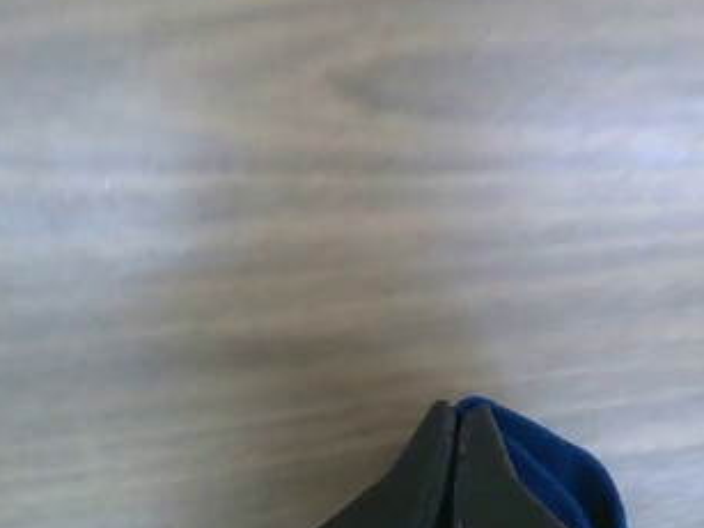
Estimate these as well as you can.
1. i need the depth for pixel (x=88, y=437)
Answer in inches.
7.6 in
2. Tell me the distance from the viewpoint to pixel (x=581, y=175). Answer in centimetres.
19.3 cm
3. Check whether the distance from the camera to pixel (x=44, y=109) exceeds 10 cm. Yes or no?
Yes
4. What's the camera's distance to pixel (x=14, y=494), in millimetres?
192 mm
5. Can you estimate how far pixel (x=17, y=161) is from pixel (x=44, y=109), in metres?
0.011 m
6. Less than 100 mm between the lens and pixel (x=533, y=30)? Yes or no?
No
